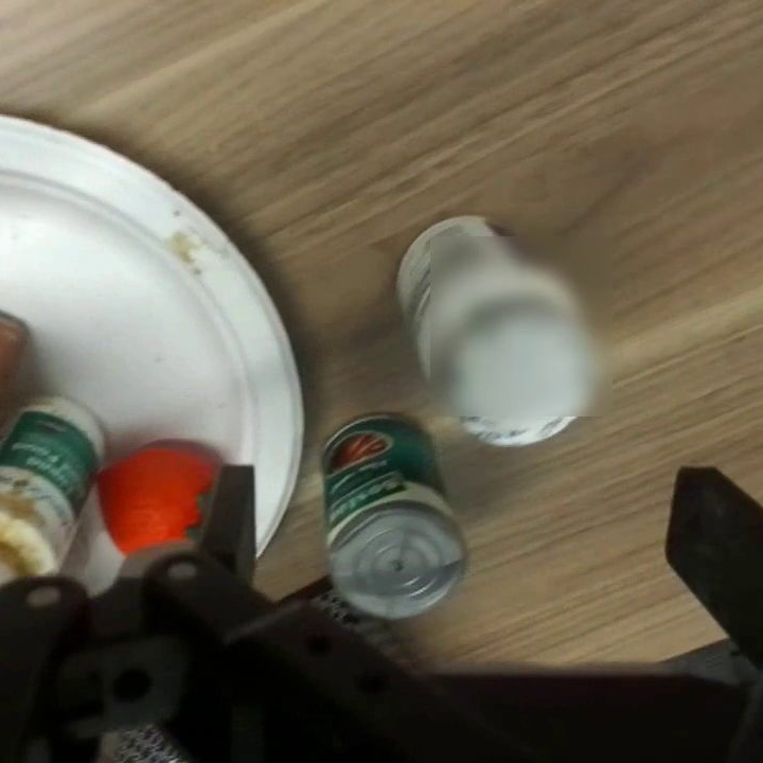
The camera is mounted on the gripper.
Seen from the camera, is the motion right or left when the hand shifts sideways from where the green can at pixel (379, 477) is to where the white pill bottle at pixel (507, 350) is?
Right
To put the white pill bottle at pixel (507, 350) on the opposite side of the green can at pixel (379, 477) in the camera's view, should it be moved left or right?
Left
